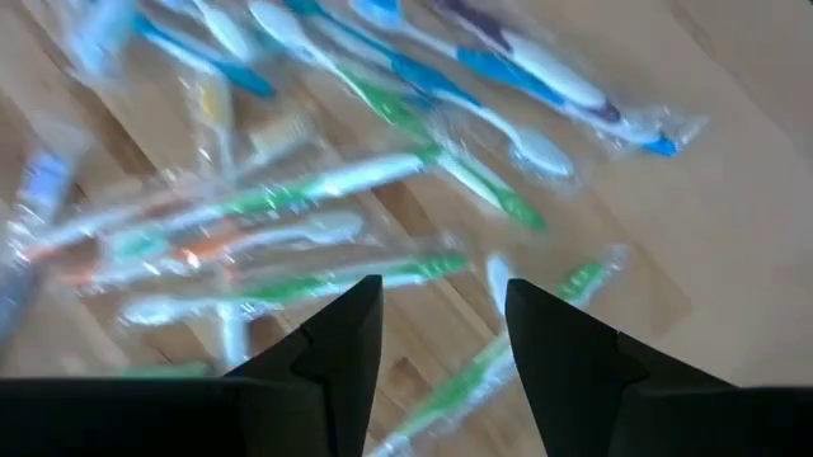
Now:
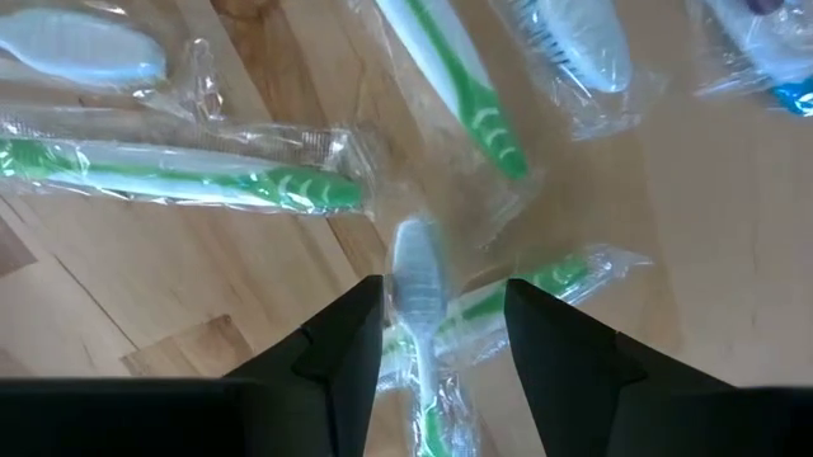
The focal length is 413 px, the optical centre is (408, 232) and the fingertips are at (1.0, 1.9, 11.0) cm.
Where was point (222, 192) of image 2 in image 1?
[394, 278]
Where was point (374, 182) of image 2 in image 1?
[469, 251]
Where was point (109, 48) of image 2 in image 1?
[340, 224]
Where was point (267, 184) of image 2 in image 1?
[415, 268]
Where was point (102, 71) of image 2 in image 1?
[337, 235]
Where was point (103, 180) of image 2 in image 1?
[341, 286]
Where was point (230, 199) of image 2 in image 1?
[398, 282]
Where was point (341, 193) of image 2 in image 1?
[454, 261]
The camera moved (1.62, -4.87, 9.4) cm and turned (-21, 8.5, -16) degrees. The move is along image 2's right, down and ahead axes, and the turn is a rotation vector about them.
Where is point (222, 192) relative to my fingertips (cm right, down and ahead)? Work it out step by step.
Match in image 1: (394, 278)
Lens distortion: small
Without the rotation = (394, 278) rotated by (21, -8.5, 16) degrees = (340, 110)
Parallax in x = 340 - 222 = 118 px
Pixels from centre = 340 - 408 = -68 px
Depth = (focal length * move right - pixels from centre * move ahead) / parallax = (413 * 1.62 - (-68) * 9.4) / 118 = (669.06 - (-639.2)) / 118 = 1308.26 / 118 = 11.1 cm
Right of the camera = (x - centre x) * depth / focal length = (222 - 408) * 11.1 / 413 = -5.0 cm
Down from the camera = (y - centre y) * depth / focal length = (192 - 232) * 11.1 / 413 = -1.1 cm
From the fingertips = (right, down, depth) - fingertips = (-5.0, -1.1, 11.1) - (1.0, 1.9, 11.0) = (-6.0, -3.0, 0.1) cm
Would closing now pinch that exact spot? no
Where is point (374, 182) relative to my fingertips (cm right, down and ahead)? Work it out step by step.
Match in image 1: (469, 251)
Lens distortion: small
Without the rotation = (469, 251) rotated by (21, -8.5, 16) degrees = (423, 106)
Parallax in y = 106 - 182 = -76 px
Pixels from centre = 106 - 232 = -126 px
Depth = (focal length * move down - pixels from centre * move ahead) / parallax = (413 * (-4.87) - (-126) * 9.4) / (-76) = (-2011.31 - (-1184.4)) / (-76) = -826.91 / (-76) = 10.9 cm
Right of the camera = (x - centre x) * depth / focal length = (374 - 408) * 10.9 / 413 = -0.9 cm
Down from the camera = (y - centre y) * depth / focal length = (182 - 232) * 10.9 / 413 = -1.3 cm
From the fingertips = (right, down, depth) - fingertips = (-0.9, -1.3, 10.9) - (1.0, 1.9, 11.0) = (-1.9, -3.2, -0.1) cm
Would closing now pinch that exact spot? no
